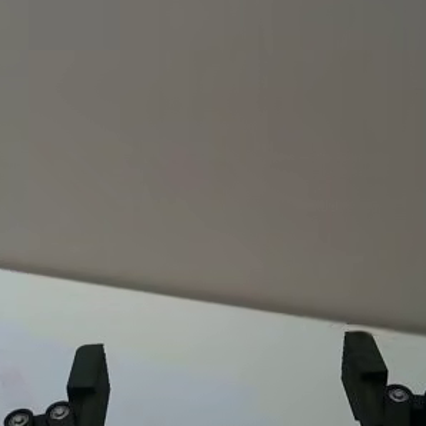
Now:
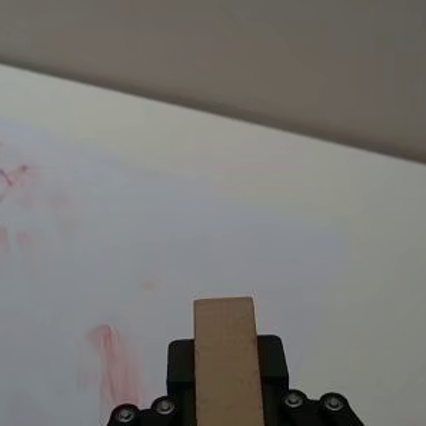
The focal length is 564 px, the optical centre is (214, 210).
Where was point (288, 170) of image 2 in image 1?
[210, 340]
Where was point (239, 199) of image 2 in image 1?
[169, 367]
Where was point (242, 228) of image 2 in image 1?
[173, 392]
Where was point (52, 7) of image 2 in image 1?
[5, 216]
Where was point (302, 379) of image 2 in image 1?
out of view
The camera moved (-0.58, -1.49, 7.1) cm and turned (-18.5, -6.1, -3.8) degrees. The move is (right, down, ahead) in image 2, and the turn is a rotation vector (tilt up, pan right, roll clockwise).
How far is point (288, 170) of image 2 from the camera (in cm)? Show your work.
Same point in image 1: (210, 340)
Lens distortion: small
Corrected for the turn = (210, 340) rotated by (18.5, 6.1, 3.8) degrees = (268, 157)
Disparity in x = 268 - 288 = -20 px
Pixels from centre = 268 - 214 = 54 px
Depth = (focal length × move right - pixels from centre × move ahead) / disparity = (564 × (-0.58) - 54 × 7.1) / (-20) = (-327.12 - 383.4) / (-20) = -710.52 / (-20) = 35.5 cm
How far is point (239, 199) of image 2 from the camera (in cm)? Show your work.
Same point in image 1: (169, 367)
Lens distortion: small
Corrected for the turn = (169, 367) rotated by (18.5, 6.1, 3.8) degrees = (226, 180)
Disparity in y = 180 - 199 = -19 px
Pixels from centre = 180 - 210 = -30 px
Depth = (focal length × move down - pixels from centre × move ahead) / disparity = (564 × (-1.49) - (-30) × 7.1) / (-19) = (-840.36 - (-213)) / (-19) = -627.36 / (-19) = 33.0 cm
